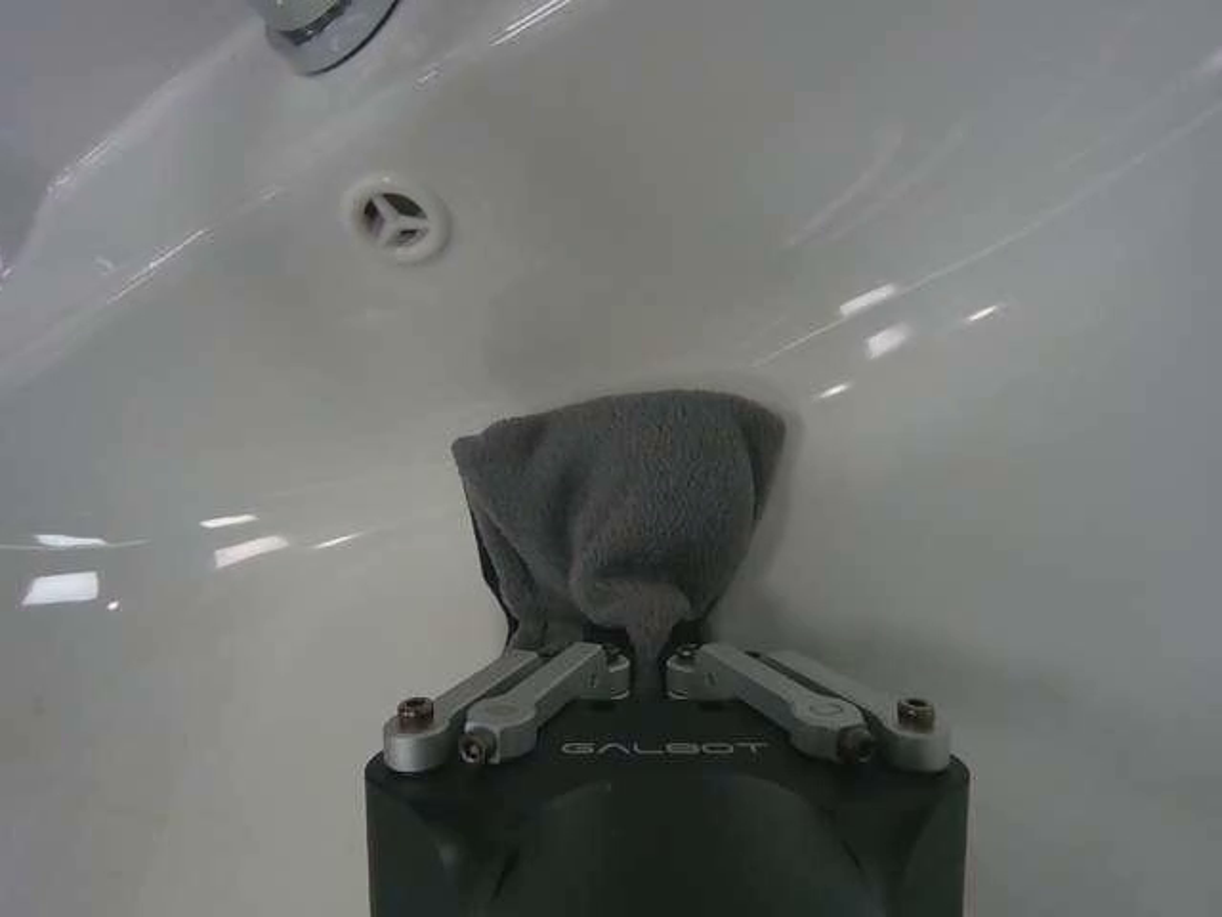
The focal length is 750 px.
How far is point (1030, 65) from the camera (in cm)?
16.3
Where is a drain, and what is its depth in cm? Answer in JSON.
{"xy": [396, 218], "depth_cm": 20.9}
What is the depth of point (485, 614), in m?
0.256
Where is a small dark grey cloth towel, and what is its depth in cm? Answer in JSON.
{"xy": [655, 533], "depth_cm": 17.9}
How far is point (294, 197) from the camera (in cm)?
20.9
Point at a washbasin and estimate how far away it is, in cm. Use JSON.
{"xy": [927, 228], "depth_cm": 18.6}
